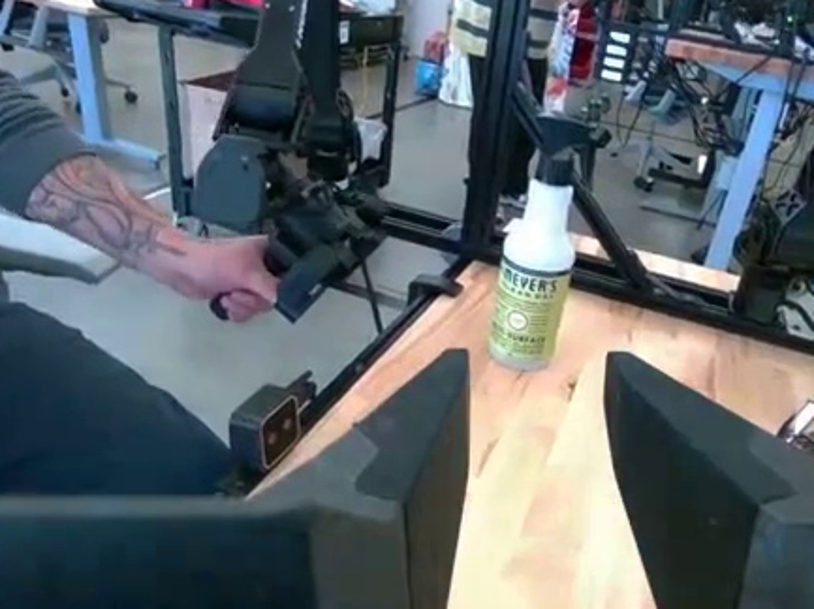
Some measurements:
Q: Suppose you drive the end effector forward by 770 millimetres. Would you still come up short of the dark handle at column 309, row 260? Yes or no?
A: no
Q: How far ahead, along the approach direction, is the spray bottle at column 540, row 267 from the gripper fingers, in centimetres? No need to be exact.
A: Roughly 43 centimetres.
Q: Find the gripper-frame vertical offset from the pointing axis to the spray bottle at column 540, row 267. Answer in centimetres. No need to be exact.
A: Move the gripper 14 centimetres down.
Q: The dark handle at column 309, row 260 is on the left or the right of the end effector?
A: For the dark handle at column 309, row 260, it's left.
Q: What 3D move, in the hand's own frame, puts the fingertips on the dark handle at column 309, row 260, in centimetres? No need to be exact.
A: It's 15 centimetres left, 11 centimetres down and 36 centimetres forward in the gripper's frame.
